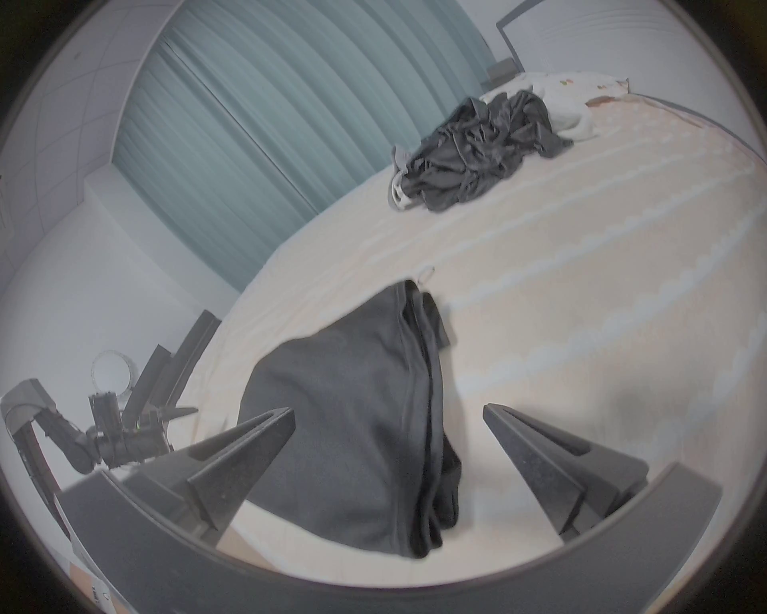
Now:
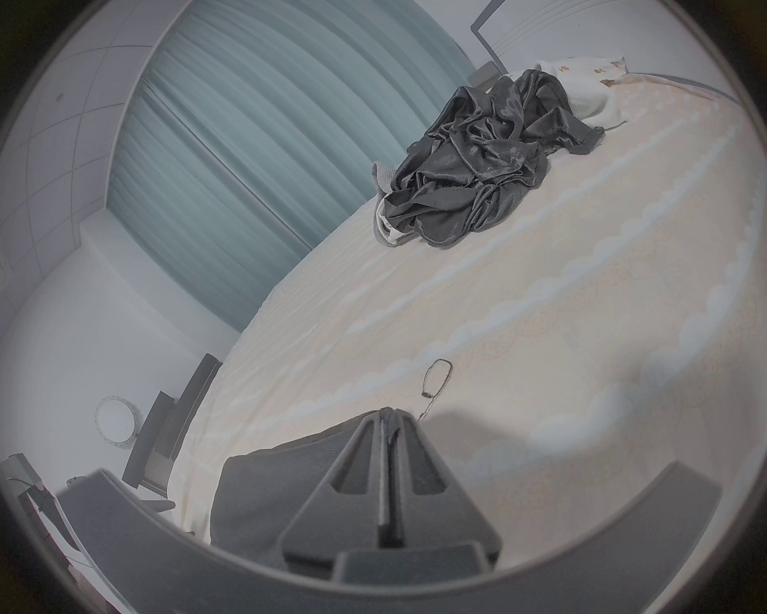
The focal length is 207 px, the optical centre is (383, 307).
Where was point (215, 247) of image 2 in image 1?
[221, 205]
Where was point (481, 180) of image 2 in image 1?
[469, 170]
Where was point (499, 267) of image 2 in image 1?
[468, 223]
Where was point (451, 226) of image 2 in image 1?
[444, 198]
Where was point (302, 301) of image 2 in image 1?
[318, 251]
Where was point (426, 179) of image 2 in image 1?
[431, 164]
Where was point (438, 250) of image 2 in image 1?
[433, 214]
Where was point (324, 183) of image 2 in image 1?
[336, 151]
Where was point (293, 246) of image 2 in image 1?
[300, 208]
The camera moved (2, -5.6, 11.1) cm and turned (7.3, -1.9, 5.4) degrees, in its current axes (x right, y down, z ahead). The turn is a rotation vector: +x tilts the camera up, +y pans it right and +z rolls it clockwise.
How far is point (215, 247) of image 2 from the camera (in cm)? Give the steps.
Same point in image 1: (221, 205)
Lens distortion: too large to triangulate
Depth ~ 155.9 cm
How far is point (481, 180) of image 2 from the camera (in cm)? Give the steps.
Same point in image 1: (469, 170)
Lens distortion: too large to triangulate
Depth ~ 19.6 cm
